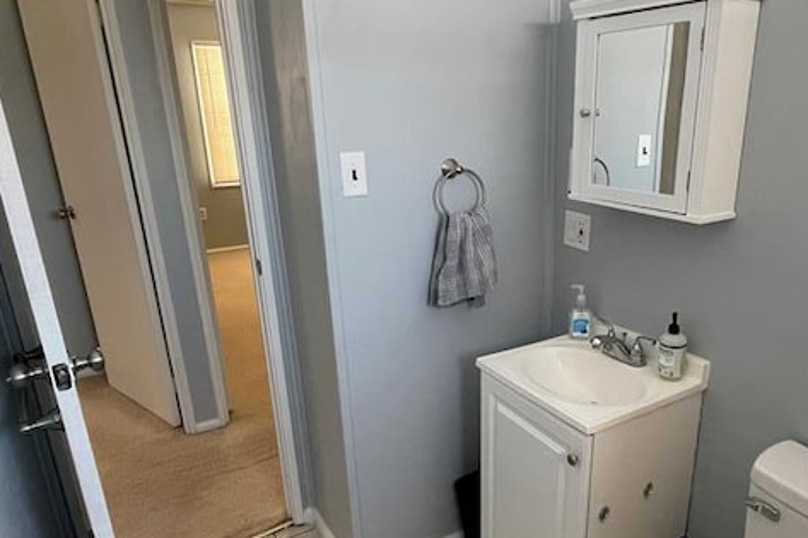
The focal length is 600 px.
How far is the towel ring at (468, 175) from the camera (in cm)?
173.9
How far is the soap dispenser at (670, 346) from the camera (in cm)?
153.8
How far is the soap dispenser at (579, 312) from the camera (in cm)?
183.6
